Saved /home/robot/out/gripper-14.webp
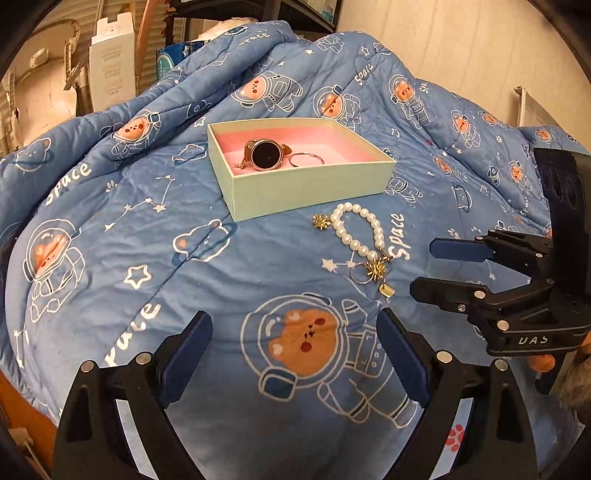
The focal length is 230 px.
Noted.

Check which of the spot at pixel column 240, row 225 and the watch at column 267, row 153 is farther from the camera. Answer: the watch at column 267, row 153
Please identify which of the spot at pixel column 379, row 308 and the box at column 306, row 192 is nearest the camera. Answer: The spot at pixel column 379, row 308 is in front.
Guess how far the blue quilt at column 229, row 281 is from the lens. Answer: It's 15.3 cm away.
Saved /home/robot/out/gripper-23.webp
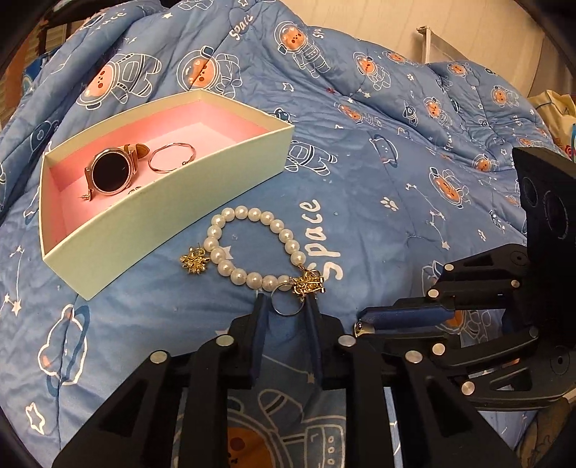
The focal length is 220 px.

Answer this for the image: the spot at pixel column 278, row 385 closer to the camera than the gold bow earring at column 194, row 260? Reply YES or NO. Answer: YES
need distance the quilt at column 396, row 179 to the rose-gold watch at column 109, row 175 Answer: ~30.9 cm
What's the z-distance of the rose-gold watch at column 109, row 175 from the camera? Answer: About 13.1 cm.
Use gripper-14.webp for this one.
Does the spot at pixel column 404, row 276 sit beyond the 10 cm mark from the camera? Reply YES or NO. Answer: YES
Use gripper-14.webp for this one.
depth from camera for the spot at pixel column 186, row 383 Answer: The spot at pixel column 186, row 383 sits about 7.3 cm away.
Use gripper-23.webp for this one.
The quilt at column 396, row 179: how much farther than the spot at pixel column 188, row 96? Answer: About 5.2 cm.
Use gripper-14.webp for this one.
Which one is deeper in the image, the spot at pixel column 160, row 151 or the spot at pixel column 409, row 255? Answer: The more distant is the spot at pixel column 160, row 151.
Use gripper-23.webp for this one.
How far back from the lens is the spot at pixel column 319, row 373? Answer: About 6.9 cm.
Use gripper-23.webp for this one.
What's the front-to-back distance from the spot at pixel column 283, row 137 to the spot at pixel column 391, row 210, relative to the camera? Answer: Roughly 3.9 cm farther from the camera.
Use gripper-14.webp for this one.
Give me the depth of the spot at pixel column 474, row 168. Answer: The spot at pixel column 474, row 168 sits about 42.1 cm away.
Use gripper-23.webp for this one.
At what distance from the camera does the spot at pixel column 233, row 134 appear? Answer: 21.7 cm or so.
